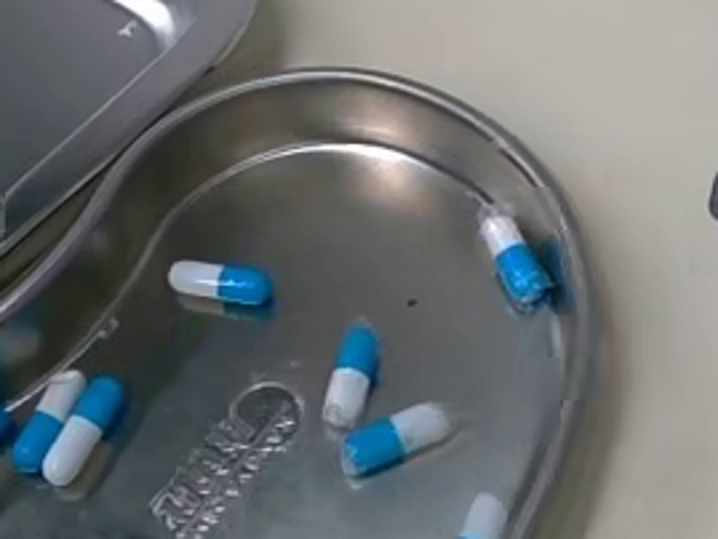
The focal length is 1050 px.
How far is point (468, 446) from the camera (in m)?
0.191
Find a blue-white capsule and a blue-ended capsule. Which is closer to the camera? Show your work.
Blue-white capsule: pixel (484, 529), depth ≈ 17.8 cm
Blue-ended capsule: pixel (62, 390), depth ≈ 20.9 cm
Compare the depths: 17.8 < 20.9
Closer: blue-white capsule
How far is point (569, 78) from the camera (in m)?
0.242
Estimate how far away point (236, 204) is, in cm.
23.2
